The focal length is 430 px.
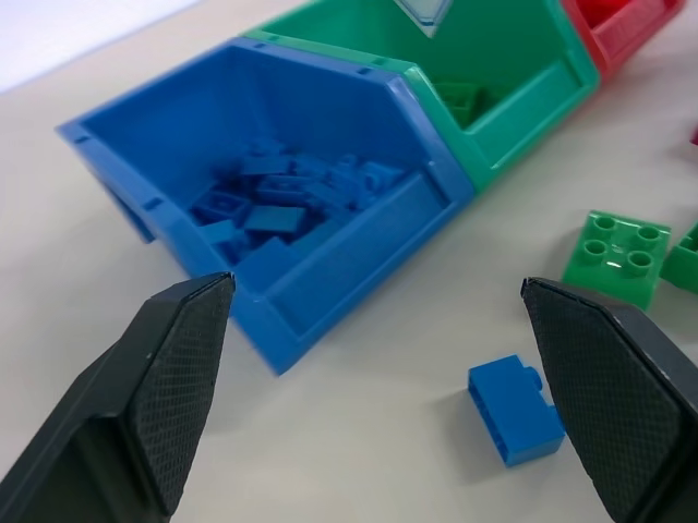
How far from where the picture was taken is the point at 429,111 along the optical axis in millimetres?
190

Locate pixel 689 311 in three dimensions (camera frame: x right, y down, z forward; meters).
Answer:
(0.131, 0.018, 0.163)

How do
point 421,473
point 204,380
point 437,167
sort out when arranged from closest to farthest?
point 204,380
point 421,473
point 437,167

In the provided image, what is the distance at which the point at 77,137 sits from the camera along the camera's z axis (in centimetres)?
21.0

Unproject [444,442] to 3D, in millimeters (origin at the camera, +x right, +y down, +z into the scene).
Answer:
(33, 62, 147)

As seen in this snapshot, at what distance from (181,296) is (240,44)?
0.212 m

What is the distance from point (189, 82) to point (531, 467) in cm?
24.4

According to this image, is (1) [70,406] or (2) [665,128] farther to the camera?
(2) [665,128]

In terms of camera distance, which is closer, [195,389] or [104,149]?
[195,389]

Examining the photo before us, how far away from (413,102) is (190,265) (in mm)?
116

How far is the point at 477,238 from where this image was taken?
0.211m

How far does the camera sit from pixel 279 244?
19.2cm

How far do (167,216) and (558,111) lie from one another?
0.654 ft

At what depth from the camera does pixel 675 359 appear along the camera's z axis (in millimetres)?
64

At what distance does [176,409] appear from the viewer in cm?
6.9

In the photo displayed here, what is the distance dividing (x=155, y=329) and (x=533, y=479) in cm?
12.2

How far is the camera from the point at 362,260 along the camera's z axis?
0.553 ft

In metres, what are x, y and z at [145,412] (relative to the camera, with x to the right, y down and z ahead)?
(-0.029, 0.021, 0.060)

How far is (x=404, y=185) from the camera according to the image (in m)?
0.184

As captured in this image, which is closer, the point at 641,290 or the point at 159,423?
the point at 159,423

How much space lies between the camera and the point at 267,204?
245 mm

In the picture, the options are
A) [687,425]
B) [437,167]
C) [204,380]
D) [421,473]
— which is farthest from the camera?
[437,167]

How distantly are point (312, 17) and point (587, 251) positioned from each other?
0.704ft
